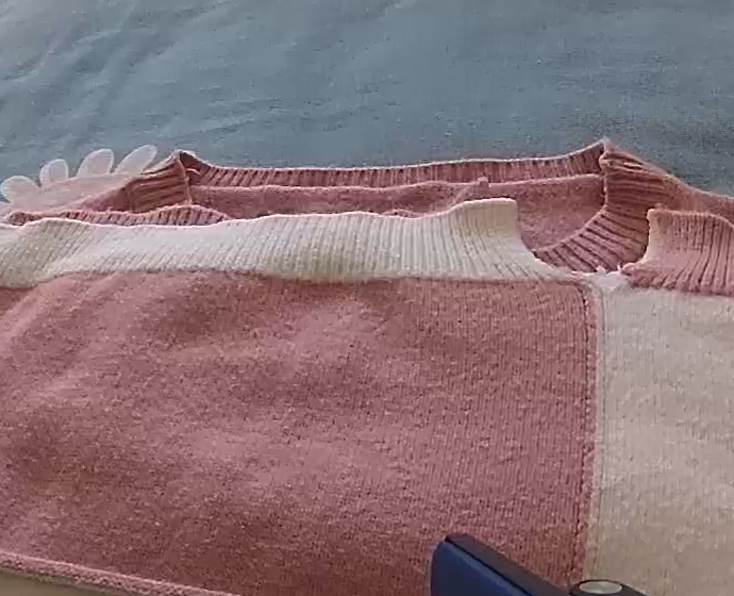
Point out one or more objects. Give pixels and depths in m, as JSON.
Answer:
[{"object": "blue flowered bedsheet", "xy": [421, 28], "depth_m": 0.426}]

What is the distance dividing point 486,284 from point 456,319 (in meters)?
0.02

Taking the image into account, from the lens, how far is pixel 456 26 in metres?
0.42

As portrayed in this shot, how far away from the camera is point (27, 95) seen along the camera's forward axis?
1.532 feet

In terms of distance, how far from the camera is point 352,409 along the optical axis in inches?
8.64

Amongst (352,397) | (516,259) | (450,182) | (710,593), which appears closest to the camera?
(710,593)

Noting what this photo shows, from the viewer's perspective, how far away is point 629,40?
38.0 cm

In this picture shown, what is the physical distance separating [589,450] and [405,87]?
9.21 inches

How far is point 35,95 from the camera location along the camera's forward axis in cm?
46.2

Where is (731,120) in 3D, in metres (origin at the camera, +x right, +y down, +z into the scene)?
(0.163, -0.077, 0.317)

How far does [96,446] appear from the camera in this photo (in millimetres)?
220

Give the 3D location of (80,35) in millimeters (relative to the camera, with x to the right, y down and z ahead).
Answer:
(-195, -190, 515)

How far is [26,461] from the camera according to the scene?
224 mm

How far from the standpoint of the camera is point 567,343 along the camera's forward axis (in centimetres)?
22.3

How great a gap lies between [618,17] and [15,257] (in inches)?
13.01

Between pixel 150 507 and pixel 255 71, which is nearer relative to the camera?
pixel 150 507

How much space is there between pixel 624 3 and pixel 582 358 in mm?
279

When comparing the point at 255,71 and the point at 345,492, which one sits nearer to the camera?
the point at 345,492
